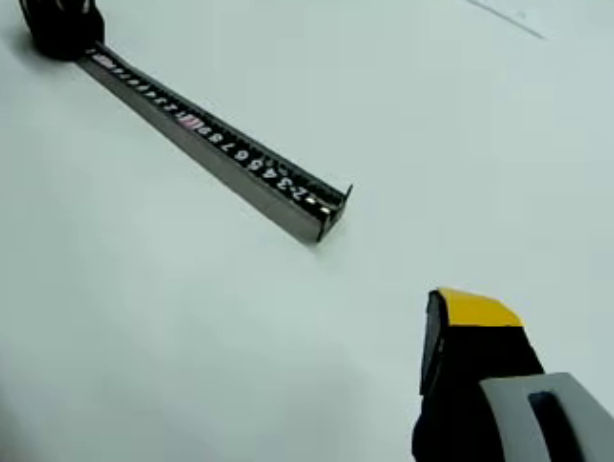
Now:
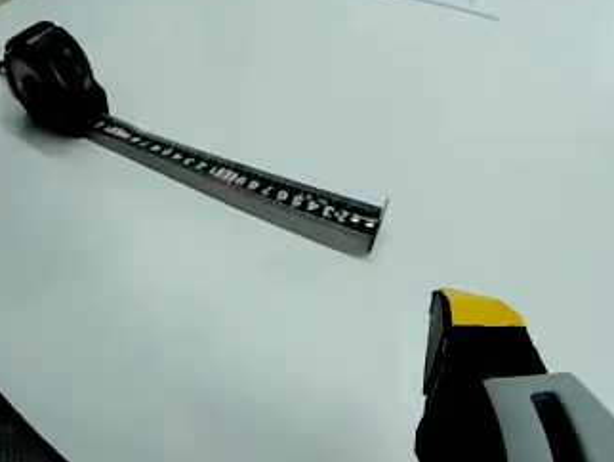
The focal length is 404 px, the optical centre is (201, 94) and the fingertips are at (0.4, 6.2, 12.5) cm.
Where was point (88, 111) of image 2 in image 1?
[85, 37]
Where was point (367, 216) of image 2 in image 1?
[325, 200]
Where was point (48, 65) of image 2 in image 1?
out of view
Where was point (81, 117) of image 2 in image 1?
[76, 42]
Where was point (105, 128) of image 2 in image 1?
[94, 56]
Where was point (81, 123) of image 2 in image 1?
[74, 47]
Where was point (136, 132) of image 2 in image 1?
[121, 64]
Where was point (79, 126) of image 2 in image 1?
[71, 51]
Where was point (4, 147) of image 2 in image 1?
out of view
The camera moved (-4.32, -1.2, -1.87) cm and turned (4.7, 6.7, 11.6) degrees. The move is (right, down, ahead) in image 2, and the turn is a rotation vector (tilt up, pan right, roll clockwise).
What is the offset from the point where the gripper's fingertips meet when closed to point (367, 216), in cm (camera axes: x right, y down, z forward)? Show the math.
In image 1: (325, 200)
Lens distortion: too large to triangulate
Depth ≈ 20.7 cm
Right of the camera ≈ 9.3 cm
Down from the camera ≈ 6.9 cm
Offset = (right, down, depth) − fingertips = (9.3, 6.9, 20.7) − (0.4, 6.2, 12.5) = (8.9, 0.7, 8.2) cm
Between the fingers? no
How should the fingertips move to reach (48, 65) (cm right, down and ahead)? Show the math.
In image 1: out of view, so can't triangulate
Depth ≈ 28.7 cm
Right of the camera ≈ -11.5 cm
Down from the camera ≈ -2.1 cm
Offset = (right, down, depth) − fingertips = (-11.5, -2.1, 28.7) − (0.4, 6.2, 12.5) = (-11.9, -8.3, 16.2) cm
Between the fingers? no
